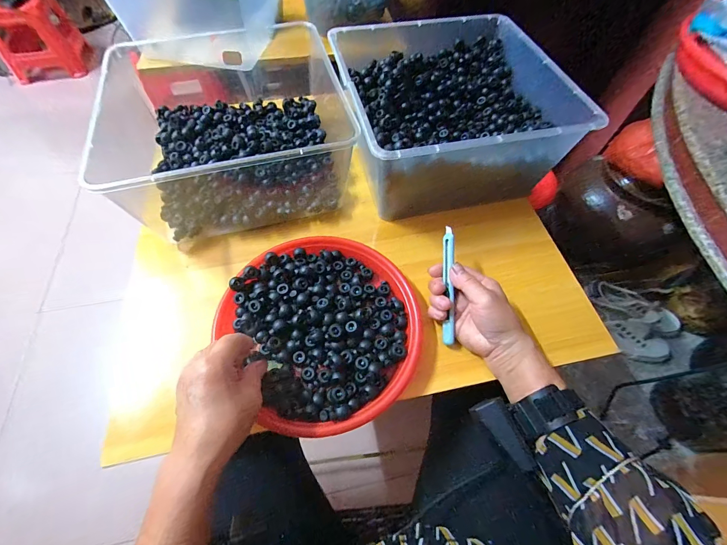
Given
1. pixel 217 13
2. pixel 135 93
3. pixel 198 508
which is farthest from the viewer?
pixel 135 93

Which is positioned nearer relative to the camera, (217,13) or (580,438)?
(580,438)

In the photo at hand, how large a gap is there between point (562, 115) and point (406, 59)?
25.5 centimetres

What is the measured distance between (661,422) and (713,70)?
71.7 cm

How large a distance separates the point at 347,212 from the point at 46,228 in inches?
60.39

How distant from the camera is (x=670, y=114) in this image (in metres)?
0.525

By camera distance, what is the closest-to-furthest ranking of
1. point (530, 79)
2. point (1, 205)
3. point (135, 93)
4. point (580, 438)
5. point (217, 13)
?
point (580, 438) → point (530, 79) → point (217, 13) → point (135, 93) → point (1, 205)

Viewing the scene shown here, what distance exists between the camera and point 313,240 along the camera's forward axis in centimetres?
42.9

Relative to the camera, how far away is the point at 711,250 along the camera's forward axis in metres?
0.429

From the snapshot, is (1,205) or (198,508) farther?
(1,205)

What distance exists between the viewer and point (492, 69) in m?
0.527

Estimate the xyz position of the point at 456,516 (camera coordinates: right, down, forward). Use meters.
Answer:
(0.102, 0.270, 0.353)

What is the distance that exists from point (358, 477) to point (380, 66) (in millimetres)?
839

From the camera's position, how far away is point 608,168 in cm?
79.5

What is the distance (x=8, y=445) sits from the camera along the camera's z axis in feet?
2.449

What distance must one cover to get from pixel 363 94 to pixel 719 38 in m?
0.508

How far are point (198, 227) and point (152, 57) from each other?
0.533m

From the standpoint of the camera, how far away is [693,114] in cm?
48.5

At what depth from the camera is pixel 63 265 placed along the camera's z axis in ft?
3.214

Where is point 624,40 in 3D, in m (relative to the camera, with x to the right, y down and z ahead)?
(0.643, -0.572, 0.803)

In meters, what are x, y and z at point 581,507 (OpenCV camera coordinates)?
(0.187, 0.202, 0.277)

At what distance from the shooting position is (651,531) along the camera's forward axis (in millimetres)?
246

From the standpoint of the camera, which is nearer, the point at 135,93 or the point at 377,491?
the point at 377,491
